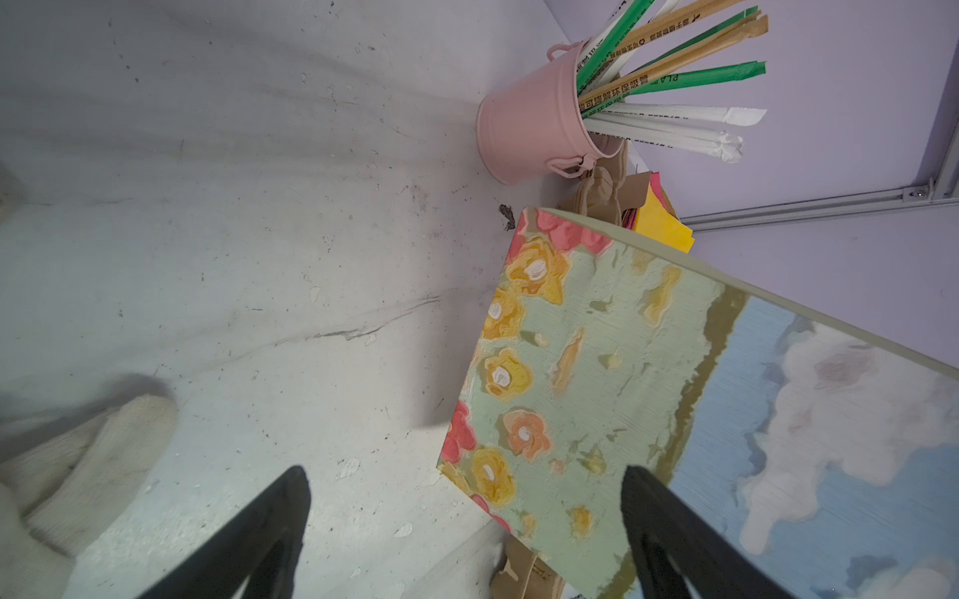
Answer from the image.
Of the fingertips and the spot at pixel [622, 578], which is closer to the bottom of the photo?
the spot at pixel [622, 578]
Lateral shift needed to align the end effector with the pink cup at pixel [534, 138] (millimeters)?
right: 62 mm
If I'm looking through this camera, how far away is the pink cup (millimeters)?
308 mm
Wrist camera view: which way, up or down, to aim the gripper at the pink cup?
up
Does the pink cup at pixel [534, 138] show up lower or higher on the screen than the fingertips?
higher
